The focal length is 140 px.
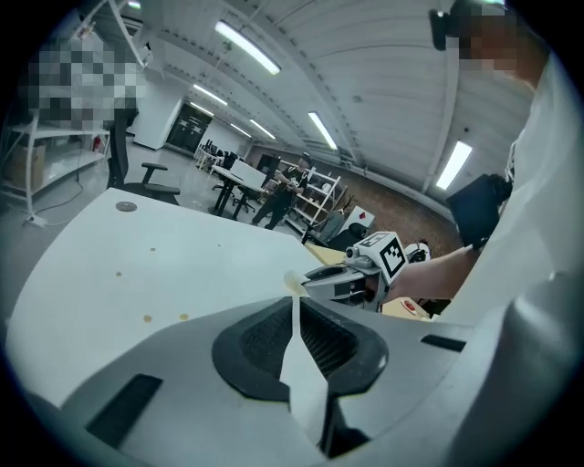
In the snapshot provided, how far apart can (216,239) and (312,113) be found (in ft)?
9.77

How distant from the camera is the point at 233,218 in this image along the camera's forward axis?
244.1cm

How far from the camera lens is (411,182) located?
9.416ft

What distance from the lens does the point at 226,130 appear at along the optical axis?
447.0 cm

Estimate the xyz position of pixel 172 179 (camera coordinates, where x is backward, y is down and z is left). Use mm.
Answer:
(-2434, -1195, 2797)

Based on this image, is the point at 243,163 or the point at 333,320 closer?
the point at 333,320

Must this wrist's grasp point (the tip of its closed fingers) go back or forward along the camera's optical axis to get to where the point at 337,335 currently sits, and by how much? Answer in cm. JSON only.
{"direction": "back", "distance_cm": 4.4}

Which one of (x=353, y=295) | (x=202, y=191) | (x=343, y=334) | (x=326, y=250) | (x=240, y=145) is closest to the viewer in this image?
(x=343, y=334)

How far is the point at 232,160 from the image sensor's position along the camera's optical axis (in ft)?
10.13

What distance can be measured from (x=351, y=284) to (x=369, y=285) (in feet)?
0.10

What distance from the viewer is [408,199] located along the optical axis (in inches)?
116.57

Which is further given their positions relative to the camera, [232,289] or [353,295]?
[232,289]

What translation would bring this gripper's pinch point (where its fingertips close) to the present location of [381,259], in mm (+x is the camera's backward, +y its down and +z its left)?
(-84, -9, -127)

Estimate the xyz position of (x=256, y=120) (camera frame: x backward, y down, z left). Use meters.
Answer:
(-4.100, -3.988, 1.389)

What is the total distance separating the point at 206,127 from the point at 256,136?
2.21m

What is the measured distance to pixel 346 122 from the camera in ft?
7.93

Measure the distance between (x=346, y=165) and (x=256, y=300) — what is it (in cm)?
447.0

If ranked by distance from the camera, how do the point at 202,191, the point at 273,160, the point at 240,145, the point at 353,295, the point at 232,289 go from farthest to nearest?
the point at 240,145, the point at 273,160, the point at 202,191, the point at 232,289, the point at 353,295

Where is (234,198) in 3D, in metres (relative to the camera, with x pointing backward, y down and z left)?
(-3.527, -0.902, 1.670)

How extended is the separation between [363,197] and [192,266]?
4198 millimetres

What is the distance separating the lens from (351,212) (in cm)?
324.6

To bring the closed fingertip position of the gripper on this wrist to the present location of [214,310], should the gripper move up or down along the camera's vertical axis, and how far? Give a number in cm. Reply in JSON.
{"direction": "down", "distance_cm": 7.1}

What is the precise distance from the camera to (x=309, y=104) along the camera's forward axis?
241.7cm

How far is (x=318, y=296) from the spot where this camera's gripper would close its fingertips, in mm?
107

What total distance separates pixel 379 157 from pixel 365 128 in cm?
97.9

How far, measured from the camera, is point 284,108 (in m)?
3.05

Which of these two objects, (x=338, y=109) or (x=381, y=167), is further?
(x=381, y=167)
